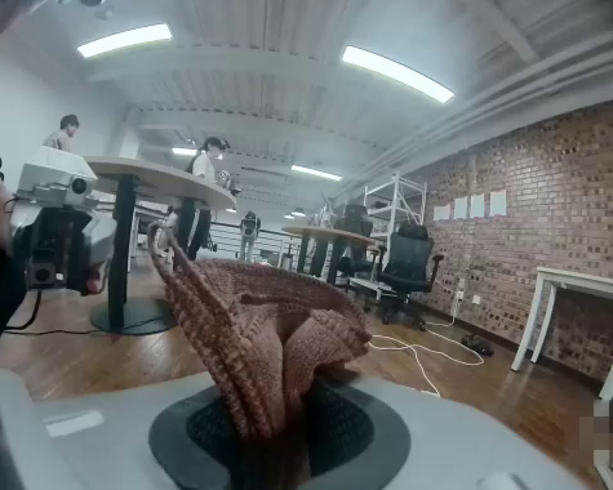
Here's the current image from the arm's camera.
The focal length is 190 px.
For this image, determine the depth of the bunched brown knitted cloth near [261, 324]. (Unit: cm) around 8.0 cm
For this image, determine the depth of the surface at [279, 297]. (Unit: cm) around 9.2 cm
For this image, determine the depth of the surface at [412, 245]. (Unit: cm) around 206.1 cm
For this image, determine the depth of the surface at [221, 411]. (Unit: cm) around 6.1 cm
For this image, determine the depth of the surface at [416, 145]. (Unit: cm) around 274.4 cm
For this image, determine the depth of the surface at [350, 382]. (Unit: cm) around 8.0 cm
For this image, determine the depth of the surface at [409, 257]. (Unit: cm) around 202.8 cm
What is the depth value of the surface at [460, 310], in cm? around 182.4 cm
